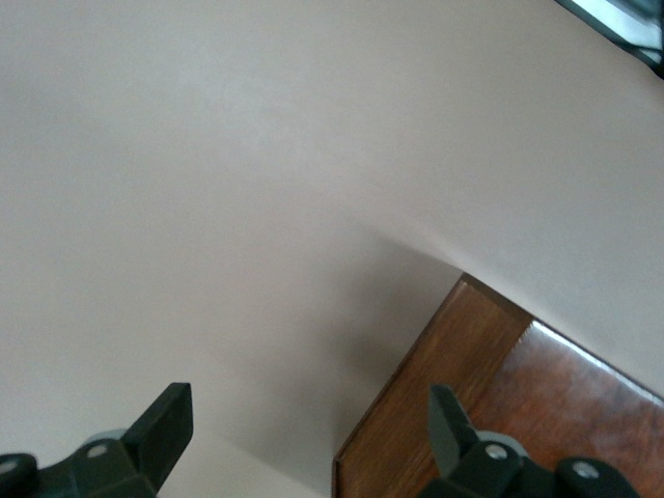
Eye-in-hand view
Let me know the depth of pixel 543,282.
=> Pixel 543,282 sits about 56.6 centimeters away.
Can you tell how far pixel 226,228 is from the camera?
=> It's roughly 56.2 centimeters from the lens.
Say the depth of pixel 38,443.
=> That's 61.3 centimeters.
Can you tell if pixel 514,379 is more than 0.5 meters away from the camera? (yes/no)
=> No
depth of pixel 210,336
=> Its depth is about 58.5 centimeters.
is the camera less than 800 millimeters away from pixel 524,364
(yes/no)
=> Yes
